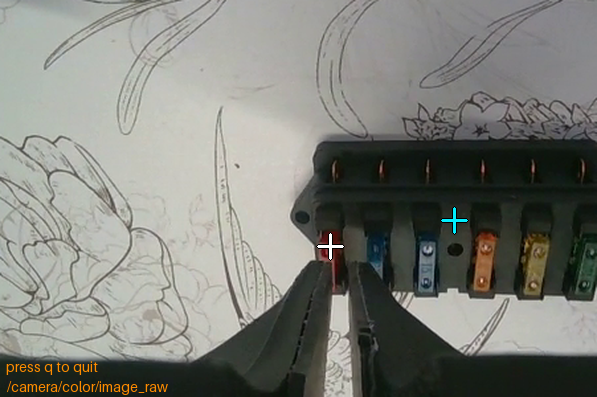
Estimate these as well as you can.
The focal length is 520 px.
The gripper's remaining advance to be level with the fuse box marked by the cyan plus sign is 0.019 meters.
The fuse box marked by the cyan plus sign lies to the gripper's right.
